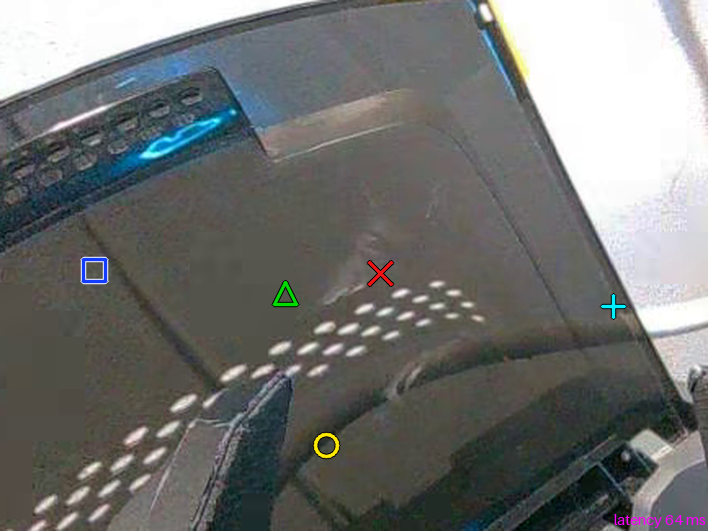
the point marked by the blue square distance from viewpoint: 27.1 cm
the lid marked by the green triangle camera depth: 30.1 cm
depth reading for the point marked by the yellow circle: 31.0 cm
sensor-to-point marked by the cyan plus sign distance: 34.6 cm
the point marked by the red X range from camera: 31.6 cm
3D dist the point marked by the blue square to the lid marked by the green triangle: 8.0 cm
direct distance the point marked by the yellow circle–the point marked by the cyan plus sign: 17.1 cm
